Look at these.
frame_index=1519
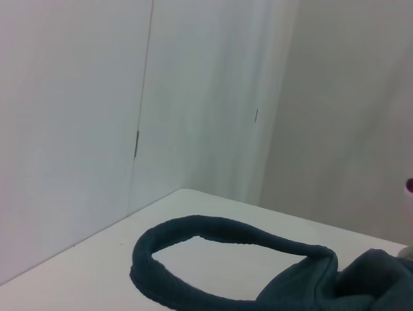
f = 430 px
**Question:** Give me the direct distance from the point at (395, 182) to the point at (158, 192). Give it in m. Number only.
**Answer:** 1.18

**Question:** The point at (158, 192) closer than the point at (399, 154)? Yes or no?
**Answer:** Yes

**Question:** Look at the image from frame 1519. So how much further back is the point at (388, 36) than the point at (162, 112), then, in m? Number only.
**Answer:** 0.85

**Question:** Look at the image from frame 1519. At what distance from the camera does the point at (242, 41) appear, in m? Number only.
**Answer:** 1.10

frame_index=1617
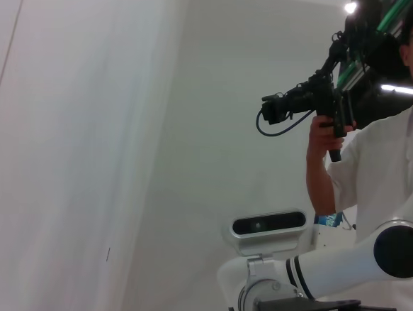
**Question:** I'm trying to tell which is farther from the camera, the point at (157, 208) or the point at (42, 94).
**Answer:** point at (157, 208)

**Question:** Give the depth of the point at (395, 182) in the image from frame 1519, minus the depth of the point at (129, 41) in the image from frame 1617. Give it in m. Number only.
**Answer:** 0.46

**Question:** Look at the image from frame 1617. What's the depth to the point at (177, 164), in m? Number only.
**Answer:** 1.79

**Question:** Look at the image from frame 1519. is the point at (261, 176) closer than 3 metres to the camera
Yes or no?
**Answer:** Yes

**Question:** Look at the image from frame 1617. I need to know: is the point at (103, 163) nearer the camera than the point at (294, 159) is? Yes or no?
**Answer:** Yes

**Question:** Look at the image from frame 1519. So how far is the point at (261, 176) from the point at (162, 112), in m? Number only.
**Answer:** 1.02

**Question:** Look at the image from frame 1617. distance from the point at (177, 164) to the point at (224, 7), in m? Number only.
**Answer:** 0.72

